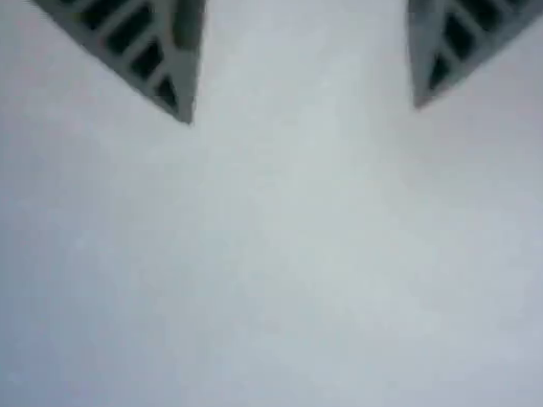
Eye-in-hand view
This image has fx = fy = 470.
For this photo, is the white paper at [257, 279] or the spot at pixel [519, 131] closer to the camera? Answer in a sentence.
The white paper at [257, 279] is nearer the lens.
